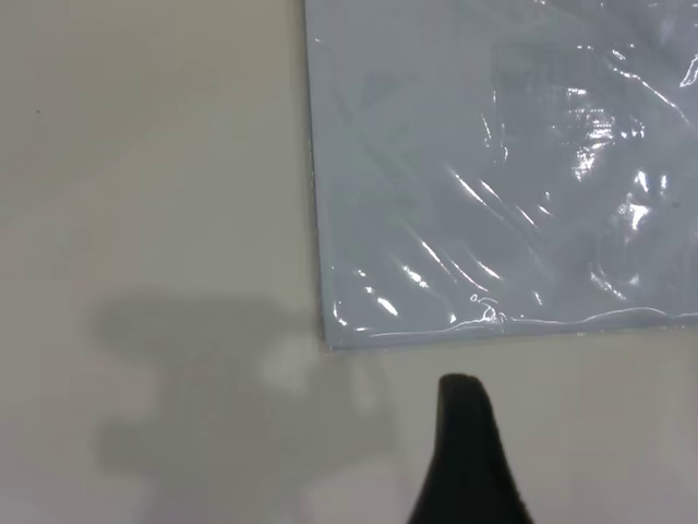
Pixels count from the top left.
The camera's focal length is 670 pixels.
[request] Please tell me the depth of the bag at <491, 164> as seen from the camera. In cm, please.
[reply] 40
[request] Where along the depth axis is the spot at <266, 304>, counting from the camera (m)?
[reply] 0.36
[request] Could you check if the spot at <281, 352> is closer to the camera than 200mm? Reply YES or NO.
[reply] NO
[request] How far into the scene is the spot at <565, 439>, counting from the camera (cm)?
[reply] 39
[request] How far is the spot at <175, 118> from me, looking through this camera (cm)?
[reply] 36
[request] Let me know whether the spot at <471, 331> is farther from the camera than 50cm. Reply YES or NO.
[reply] NO
